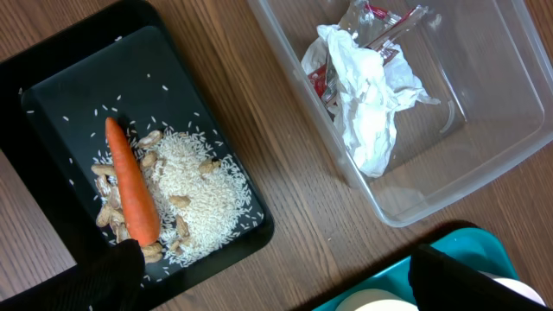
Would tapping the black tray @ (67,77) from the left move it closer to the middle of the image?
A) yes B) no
A) yes
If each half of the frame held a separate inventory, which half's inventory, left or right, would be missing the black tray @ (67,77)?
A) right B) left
A) right
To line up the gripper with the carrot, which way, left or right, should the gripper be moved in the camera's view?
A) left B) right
A) left
